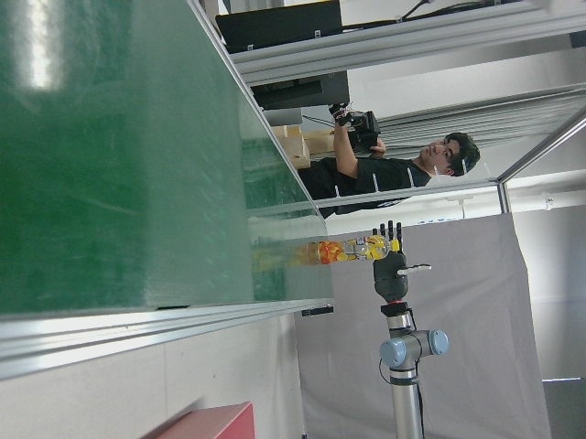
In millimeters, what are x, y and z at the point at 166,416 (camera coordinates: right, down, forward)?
(-195, 301, 643)

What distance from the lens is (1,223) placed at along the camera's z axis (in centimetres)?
13.4

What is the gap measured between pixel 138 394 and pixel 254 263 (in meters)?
0.290

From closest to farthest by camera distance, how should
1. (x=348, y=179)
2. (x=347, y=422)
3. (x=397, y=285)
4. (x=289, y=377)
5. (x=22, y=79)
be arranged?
1. (x=22, y=79)
2. (x=397, y=285)
3. (x=289, y=377)
4. (x=347, y=422)
5. (x=348, y=179)

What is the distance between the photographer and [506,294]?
163.8 cm

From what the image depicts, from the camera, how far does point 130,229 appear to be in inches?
8.06

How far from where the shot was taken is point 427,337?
4.172 ft

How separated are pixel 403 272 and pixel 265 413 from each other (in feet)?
1.960

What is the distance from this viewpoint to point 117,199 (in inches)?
7.72

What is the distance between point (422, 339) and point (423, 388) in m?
0.500

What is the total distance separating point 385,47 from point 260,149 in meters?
0.286

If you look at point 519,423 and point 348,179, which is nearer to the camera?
point 519,423

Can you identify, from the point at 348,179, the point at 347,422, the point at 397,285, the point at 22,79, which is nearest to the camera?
the point at 22,79

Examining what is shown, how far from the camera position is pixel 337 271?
5.831 feet

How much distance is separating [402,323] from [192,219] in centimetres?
117.7

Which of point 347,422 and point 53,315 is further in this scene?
point 347,422

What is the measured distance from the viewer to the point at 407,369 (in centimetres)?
120.4

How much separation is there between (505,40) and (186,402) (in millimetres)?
787

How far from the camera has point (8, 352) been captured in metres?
0.134

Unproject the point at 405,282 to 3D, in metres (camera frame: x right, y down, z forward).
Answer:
(0.361, 0.205, 1.377)

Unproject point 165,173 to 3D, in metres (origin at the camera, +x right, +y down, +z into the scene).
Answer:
(-0.076, -0.027, 0.250)

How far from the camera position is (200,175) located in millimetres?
311

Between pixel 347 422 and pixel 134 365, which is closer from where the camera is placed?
pixel 134 365
